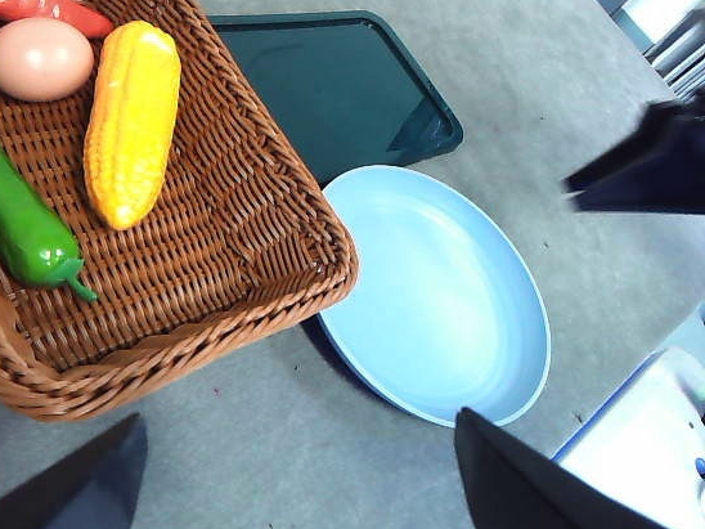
Prompt: A person facing the same way as the camera: which side of the green pepper at <4, 189> is the corn on for them, left or right?
(1) right
(2) left
Response: (1)

Prompt: Suppose the green pepper at <4, 189> was accidentally set down in the corn's spot. To return it, should it go left or right in this view?
(1) left
(2) right
Response: (1)

